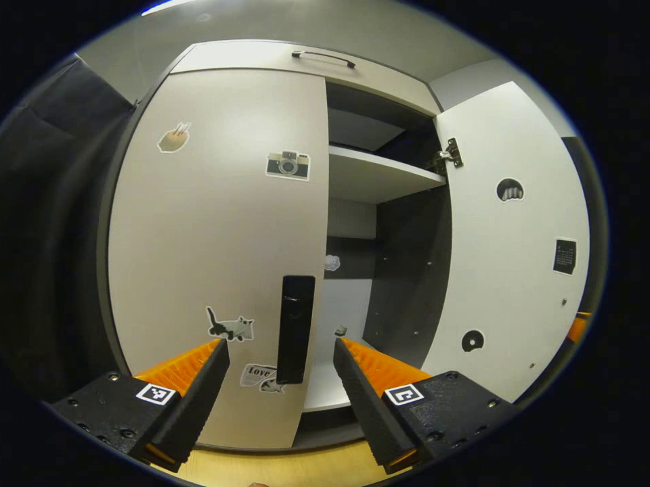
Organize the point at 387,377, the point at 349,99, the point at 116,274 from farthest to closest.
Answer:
the point at 349,99 > the point at 116,274 > the point at 387,377

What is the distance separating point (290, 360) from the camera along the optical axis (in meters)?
0.189

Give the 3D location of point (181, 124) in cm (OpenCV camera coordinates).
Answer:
(-16.2, -16.6, 17.9)

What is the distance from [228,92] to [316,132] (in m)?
0.136

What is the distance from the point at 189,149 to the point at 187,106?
81 mm

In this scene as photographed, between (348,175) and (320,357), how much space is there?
0.444 metres

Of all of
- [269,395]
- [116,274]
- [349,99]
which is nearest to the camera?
[116,274]

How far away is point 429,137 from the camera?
365 mm

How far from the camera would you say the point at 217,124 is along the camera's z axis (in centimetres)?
19.5

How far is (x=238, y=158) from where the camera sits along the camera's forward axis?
205 mm

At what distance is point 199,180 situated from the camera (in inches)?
7.53

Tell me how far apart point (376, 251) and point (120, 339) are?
1.885 ft

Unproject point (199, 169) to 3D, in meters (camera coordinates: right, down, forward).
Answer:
(-0.130, -0.093, 0.191)

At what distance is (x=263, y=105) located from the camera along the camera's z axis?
21.3 centimetres

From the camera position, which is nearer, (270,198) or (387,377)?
(387,377)

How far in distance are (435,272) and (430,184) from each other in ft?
0.598

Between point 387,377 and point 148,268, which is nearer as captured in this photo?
point 387,377

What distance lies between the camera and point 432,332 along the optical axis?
1.094ft

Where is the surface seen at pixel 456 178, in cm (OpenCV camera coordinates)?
(23.8, -12.7, 31.4)

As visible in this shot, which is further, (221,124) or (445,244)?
(445,244)

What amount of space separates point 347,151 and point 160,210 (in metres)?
0.265

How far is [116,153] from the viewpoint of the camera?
14.7cm

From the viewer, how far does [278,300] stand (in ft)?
0.718
